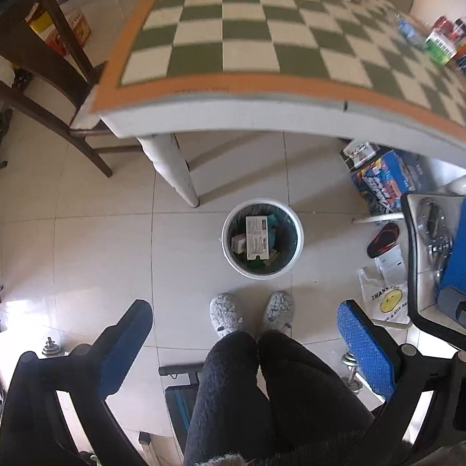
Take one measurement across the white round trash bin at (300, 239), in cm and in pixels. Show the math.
Real size ~ 25.1 cm
Edge pixels: (225, 220), (298, 258)
Size in pixels = sqrt((298 - 225)**2 + (258 - 220)**2) = 82 px
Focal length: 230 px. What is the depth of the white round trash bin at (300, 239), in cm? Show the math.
Depth = focal length * real size / size in pixels = 230 * 25.1 / 82 = 70.4 cm
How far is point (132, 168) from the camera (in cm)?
94.0
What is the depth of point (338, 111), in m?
0.250
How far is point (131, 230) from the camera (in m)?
0.914
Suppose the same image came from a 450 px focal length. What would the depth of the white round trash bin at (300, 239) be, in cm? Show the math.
Depth = focal length * real size / size in pixels = 450 * 25.1 / 82 = 137.7 cm
